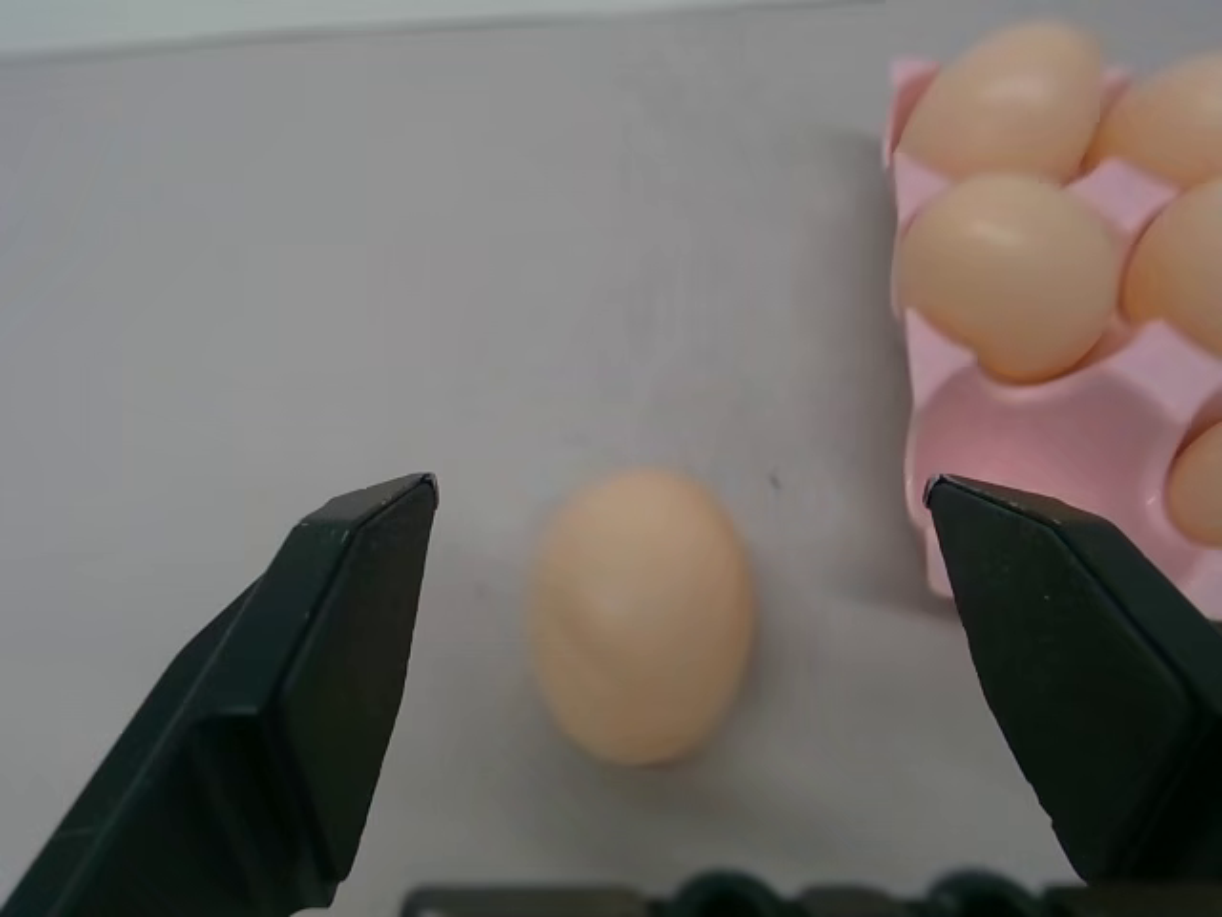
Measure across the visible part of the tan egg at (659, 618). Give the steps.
Real size ≈ 3.5 cm
Endpoints: (529, 618), (753, 618)
Apparent size = 753 − 529 = 224 px
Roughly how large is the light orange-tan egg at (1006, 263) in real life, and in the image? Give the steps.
Real size ≈ 4.1 cm
Endpoints: (930, 205), (1101, 337)
Apparent size = √((1101 − 930)² + (337 − 205)²) = 216 px
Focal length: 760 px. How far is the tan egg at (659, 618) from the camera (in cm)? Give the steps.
Distance = focal length × real size ÷ apparent size = 760 × 3.5 ÷ 224 = 11.9 cm
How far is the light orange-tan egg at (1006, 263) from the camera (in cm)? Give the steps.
Distance = focal length × real size ÷ apparent size = 760 × 4.1 ÷ 216 = 14.4 cm
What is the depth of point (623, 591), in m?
0.11
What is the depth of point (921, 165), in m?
0.17
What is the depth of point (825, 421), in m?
0.16
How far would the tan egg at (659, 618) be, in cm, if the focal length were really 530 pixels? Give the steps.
Distance = focal length × real size ÷ apparent size = 530 × 3.5 ÷ 224 = 8.3 cm
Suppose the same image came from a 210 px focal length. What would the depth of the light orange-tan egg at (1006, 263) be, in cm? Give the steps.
Distance = focal length × real size ÷ apparent size = 210 × 4.1 ÷ 216 = 4.0 cm
